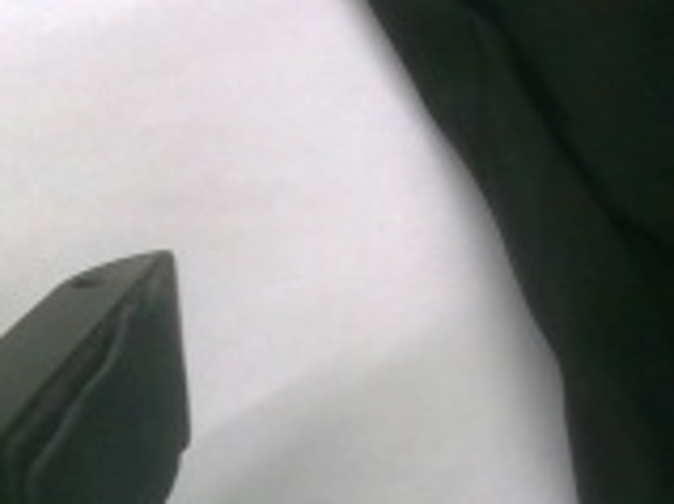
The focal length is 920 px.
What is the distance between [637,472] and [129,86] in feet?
0.331

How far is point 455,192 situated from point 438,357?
0.095ft

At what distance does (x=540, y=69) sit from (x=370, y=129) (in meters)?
0.033

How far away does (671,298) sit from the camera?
136mm

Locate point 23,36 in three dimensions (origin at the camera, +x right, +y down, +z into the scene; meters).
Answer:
(-0.052, -0.036, 0.159)

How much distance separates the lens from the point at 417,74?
16.0cm

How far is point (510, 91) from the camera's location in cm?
15.8

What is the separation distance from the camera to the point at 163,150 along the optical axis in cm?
15.1

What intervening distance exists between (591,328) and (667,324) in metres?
0.012

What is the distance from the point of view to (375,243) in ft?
0.476

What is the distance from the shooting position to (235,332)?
13.7 cm

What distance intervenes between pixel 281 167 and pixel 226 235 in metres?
0.015

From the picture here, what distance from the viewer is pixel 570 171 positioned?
0.151m

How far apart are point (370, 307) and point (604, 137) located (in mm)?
51

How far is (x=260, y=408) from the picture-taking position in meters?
0.132

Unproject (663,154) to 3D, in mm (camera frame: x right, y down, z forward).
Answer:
(56, -17, 152)

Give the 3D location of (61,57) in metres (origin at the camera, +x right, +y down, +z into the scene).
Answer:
(-0.045, -0.032, 0.158)

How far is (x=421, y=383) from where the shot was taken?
5.32 inches
